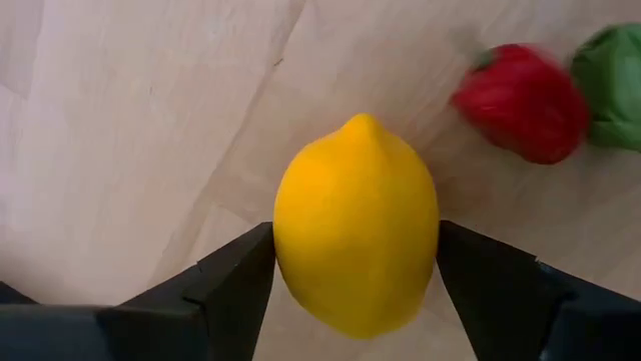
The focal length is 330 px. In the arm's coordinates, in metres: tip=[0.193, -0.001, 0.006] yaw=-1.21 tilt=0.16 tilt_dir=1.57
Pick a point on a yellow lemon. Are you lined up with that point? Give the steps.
Yellow lemon: at (357, 226)
Going straight down, the gripper lands at: (353, 240)
Gap right in the image ≈ 0.001 m
Gap up in the image ≈ 0.015 m
Image right, in the arm's axes = (cos(yaw), sin(yaw)) = (cos(-1.21), sin(-1.21)) = (0.353, -0.936)
Image up, in the arm's axes = (-sin(yaw), cos(yaw)) = (0.936, 0.353)
Move = gap right × image right + gap up × image up = 0.001 × (0.353, -0.936) + 0.015 × (0.936, 0.353) = (0.014, 0.004) m
Goal = tip + move = (0.193, -0.001) + (0.014, 0.004) = (0.207, 0.003) m
Distance to move = √(0.014² + 0.004²) = 0.015 m
Lined up (within 0.02 m)? 0.015 < 0.02, so yes
